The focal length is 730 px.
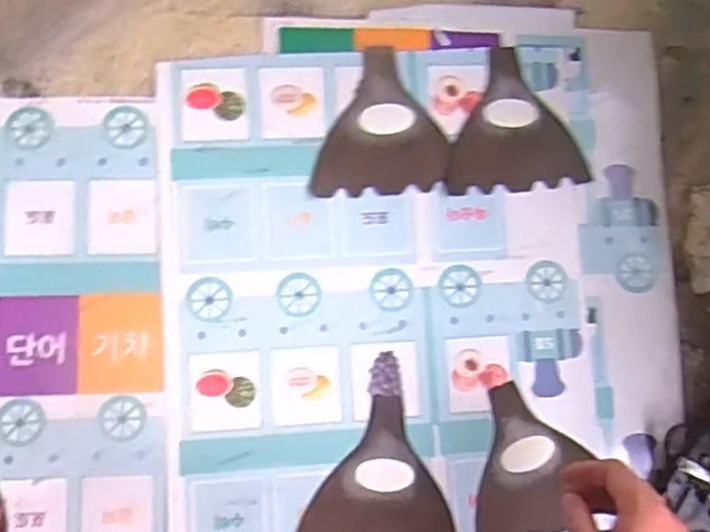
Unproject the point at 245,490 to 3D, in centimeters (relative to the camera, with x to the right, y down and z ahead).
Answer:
(-9.2, 18.9, 62.4)

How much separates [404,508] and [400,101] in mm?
359

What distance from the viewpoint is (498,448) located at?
2.076 feet

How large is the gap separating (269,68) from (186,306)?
0.224 meters

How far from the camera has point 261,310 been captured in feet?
2.118

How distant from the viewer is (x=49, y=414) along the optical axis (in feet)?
2.074

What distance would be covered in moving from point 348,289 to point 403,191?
101mm

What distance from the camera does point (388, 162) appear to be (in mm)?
659

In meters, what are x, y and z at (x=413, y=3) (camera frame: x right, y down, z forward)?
(0.055, -0.245, 0.681)

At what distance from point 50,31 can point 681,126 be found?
1.854ft

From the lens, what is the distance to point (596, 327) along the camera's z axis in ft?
2.145

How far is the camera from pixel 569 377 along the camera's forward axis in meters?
0.644

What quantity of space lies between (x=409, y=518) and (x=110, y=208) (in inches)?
14.65

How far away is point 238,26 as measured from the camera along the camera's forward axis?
0.681 meters

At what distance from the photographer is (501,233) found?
26.20 inches

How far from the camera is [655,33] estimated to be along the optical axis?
692 mm

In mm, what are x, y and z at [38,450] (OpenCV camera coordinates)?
(-263, 154, 629)

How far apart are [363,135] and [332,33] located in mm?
100
